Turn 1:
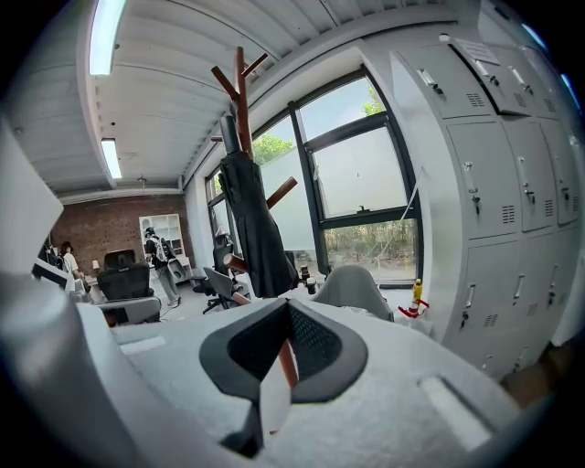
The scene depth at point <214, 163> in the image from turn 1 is 7.8 ft.
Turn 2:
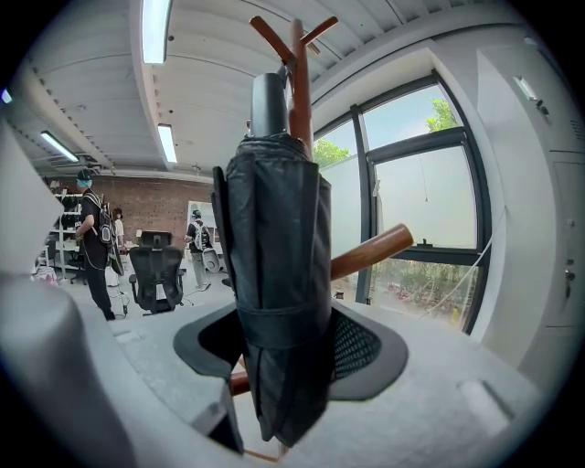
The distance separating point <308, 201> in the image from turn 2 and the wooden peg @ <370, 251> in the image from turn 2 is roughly 0.2 ft.
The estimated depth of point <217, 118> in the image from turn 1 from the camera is 5.2 ft.
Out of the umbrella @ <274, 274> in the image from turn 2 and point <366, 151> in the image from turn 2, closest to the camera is the umbrella @ <274, 274> in the image from turn 2.
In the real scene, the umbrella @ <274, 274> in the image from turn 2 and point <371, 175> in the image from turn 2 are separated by 4.4 ft, point to point.
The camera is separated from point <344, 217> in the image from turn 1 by 4.0 ft.
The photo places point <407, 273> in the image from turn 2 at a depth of 2.8 ft.
